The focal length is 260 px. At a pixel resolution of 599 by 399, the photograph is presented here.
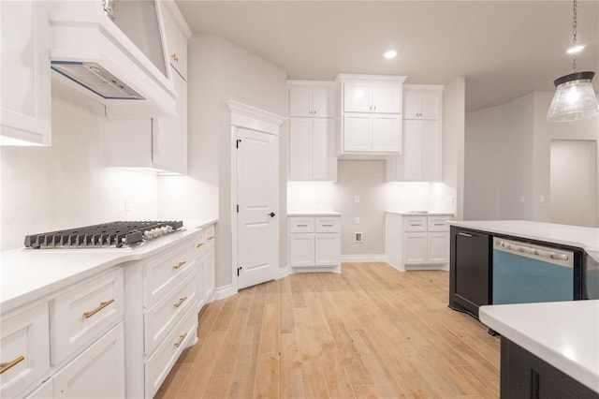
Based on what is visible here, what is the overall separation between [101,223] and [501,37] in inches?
178

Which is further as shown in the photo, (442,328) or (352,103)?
(352,103)

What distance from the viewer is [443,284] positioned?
3.60m

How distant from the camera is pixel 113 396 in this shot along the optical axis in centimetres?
116

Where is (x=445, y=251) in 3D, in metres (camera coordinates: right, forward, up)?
(2.31, 4.20, -0.82)

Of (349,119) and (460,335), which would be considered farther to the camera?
(349,119)

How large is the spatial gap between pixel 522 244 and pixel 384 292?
64.9 inches

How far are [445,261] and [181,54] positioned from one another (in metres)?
4.58

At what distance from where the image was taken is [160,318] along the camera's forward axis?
1.48 meters

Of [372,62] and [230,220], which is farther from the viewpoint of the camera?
[372,62]

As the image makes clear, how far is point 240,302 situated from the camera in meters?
2.96

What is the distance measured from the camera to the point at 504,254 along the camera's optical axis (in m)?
2.14

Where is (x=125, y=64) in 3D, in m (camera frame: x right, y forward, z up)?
(-0.87, 1.32, 0.67)

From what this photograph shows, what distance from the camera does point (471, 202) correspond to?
5.72 meters

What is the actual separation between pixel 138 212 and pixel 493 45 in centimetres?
451

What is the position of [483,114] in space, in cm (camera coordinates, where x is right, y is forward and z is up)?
(388, 559, 179)

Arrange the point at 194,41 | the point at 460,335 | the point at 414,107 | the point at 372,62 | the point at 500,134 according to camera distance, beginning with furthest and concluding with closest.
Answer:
the point at 500,134
the point at 414,107
the point at 372,62
the point at 194,41
the point at 460,335

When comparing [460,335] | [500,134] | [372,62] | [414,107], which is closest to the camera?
[460,335]

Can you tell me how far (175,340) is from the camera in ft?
5.54

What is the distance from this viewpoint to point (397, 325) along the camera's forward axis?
2436mm

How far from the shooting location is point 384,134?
13.7 feet

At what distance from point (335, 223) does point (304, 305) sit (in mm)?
1523

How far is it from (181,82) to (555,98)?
3374 millimetres
